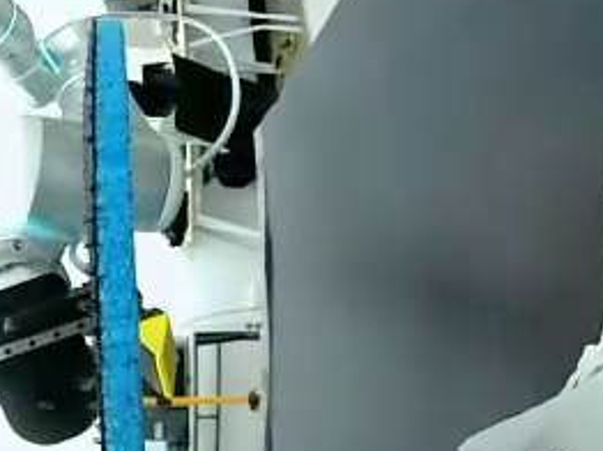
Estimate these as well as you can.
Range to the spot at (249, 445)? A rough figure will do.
Roughly 3.1 m.

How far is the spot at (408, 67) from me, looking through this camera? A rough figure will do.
Approximately 0.5 m.

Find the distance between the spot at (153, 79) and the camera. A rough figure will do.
Its depth is about 2.2 m.

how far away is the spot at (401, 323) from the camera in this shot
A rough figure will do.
Approximately 0.5 m.

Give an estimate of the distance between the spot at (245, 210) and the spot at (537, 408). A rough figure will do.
roughly 3.1 m

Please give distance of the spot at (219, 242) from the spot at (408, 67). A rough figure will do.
I get 2.8 m.

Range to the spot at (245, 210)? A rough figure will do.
Roughly 3.2 m.

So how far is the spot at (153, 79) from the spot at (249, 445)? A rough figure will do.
Around 2.4 m, point to point.

